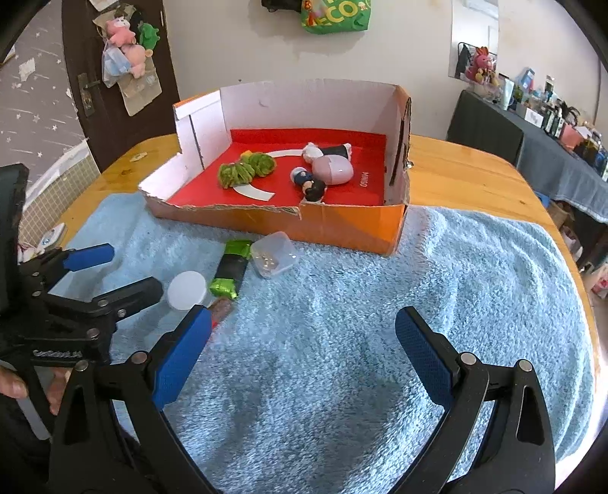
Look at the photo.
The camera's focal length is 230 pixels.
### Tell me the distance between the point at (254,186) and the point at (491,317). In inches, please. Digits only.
10.9

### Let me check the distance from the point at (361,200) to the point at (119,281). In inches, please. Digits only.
10.5

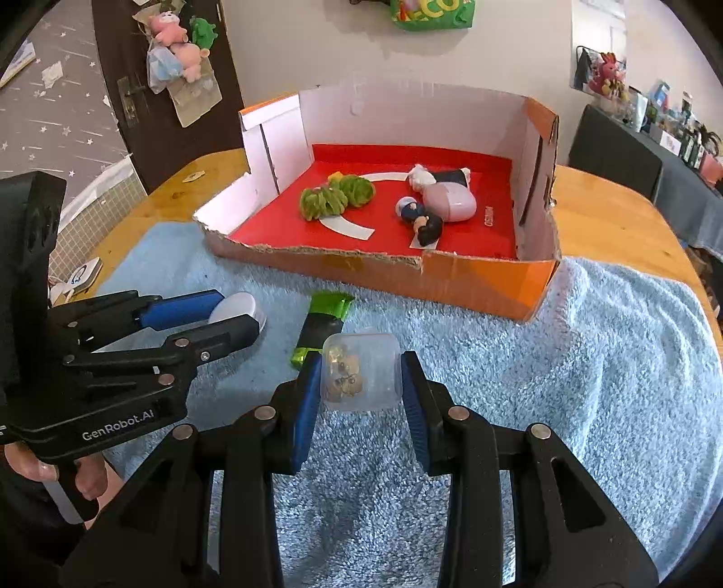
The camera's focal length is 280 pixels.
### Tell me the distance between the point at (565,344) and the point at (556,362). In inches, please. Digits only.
0.6

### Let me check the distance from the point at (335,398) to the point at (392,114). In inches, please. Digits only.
11.9

